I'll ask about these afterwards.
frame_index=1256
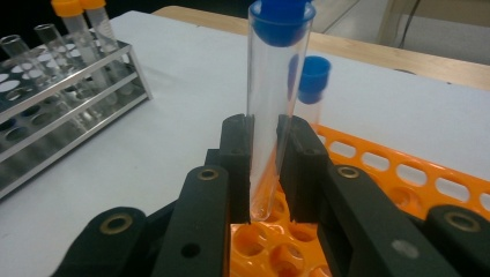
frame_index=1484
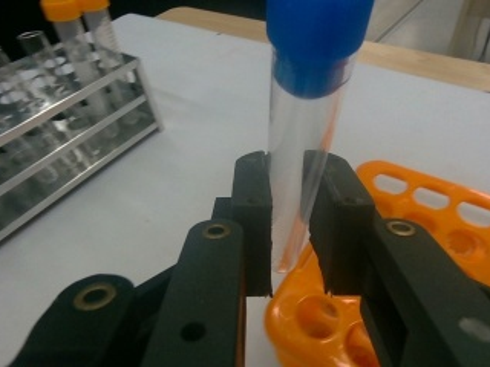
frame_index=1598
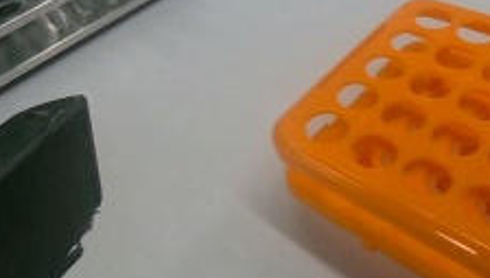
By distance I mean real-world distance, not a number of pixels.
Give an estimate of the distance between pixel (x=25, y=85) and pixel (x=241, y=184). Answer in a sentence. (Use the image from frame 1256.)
The distance separating pixel (x=25, y=85) and pixel (x=241, y=184) is roughly 10.3 inches.
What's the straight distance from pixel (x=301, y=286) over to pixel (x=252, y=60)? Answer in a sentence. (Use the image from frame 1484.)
Between pixel (x=301, y=286) and pixel (x=252, y=60), the distance is 12.7 inches.
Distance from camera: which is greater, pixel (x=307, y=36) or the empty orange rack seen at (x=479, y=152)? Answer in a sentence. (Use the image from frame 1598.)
Comparing how far pixel (x=307, y=36) and the empty orange rack seen at (x=479, y=152) are from the camera, the farther is pixel (x=307, y=36).
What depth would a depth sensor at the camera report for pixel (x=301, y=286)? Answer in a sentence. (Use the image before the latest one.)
Pixel (x=301, y=286) has a depth from the camera of 5.9 inches.
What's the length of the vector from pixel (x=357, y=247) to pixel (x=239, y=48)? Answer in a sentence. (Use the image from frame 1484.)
Taking depth into account, pixel (x=357, y=247) and pixel (x=239, y=48) are 15.9 inches apart.
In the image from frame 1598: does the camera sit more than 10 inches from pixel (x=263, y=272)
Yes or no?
no
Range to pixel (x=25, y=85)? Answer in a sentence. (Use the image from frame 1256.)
From where the picture was taken, pixel (x=25, y=85) is about 9.0 inches away.
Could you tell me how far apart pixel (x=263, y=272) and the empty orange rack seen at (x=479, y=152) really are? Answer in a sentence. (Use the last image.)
The direct distance between pixel (x=263, y=272) and the empty orange rack seen at (x=479, y=152) works out to 4.0 inches.
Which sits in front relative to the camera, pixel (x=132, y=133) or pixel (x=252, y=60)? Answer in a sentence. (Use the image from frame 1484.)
In the depth comparison of pixel (x=132, y=133) and pixel (x=252, y=60), the closer one is pixel (x=132, y=133).
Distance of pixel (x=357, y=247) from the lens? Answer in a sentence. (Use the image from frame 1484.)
Seen from the camera, pixel (x=357, y=247) lies at a depth of 3.1 inches.
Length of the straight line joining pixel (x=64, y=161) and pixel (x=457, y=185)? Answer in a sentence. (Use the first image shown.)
The estimated distance from pixel (x=457, y=185) to pixel (x=64, y=161) is 13.5 inches.
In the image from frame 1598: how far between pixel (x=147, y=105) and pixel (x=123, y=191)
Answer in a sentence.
The real-world distance between pixel (x=147, y=105) and pixel (x=123, y=191) is approximately 2.5 inches.
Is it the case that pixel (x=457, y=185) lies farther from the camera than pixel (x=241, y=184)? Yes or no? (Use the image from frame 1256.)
yes
